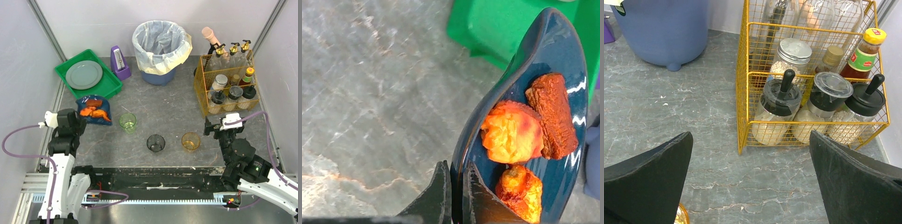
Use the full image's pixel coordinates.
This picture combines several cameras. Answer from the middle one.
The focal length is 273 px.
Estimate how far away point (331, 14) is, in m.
0.231
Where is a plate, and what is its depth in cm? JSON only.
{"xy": [553, 45], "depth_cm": 18.2}
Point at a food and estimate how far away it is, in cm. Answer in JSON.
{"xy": [512, 134], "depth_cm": 15.3}
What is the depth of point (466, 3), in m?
0.260
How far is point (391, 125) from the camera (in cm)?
27.9
